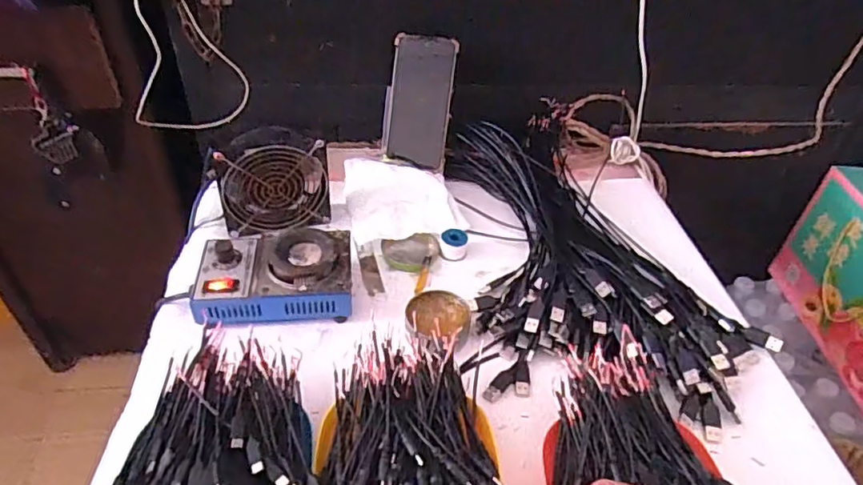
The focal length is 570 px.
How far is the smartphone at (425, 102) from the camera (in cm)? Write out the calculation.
Edges: (427, 36), (410, 163)
Physical size parallel to the image plane ≈ 16.6 cm
Size in the image = √((427 - 410)² + (163 - 36)²) = 128 px
Depth = focal length × physical size / size in the image = 570 × 16.6 / 128 = 73.9 cm
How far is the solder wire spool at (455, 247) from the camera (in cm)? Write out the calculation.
Edges: (453, 228), (453, 261)
Physical size parallel to the image plane ≈ 3.7 cm
Size in the image = 261 - 228 = 33 px
Depth = focal length × physical size / size in the image = 570 × 3.7 / 33 = 63.9 cm
